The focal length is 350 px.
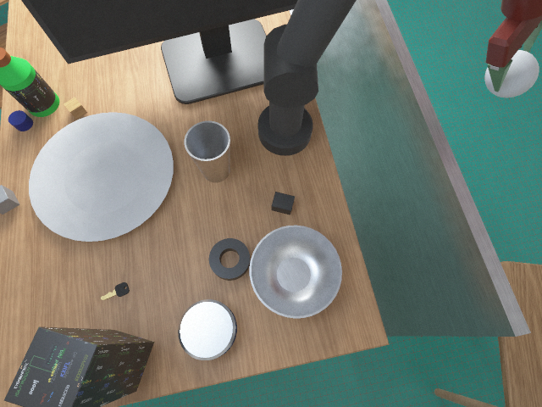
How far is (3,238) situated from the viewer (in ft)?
1.961

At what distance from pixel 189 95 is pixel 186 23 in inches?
4.99

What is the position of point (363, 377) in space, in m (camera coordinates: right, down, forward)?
(0.352, 0.660, 1.341)

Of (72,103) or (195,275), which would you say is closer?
(195,275)

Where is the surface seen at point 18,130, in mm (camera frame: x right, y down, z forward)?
(-478, -139, 669)

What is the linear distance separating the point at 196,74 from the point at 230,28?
0.137 metres

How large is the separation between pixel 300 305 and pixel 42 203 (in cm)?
46.8

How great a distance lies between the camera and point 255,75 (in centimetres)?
71.0

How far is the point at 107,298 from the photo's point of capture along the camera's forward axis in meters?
0.563

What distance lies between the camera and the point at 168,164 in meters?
0.631

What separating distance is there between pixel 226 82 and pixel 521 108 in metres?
1.734

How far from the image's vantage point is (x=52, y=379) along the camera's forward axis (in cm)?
35.0

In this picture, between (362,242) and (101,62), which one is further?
(362,242)

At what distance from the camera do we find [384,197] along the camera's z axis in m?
0.732

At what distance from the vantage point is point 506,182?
163.1cm

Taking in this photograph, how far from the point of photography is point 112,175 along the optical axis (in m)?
0.636

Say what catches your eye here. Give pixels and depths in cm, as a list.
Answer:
- cup (207, 147): 61.4 cm
- can (207, 330): 51.7 cm
- bowl (295, 271): 57.9 cm
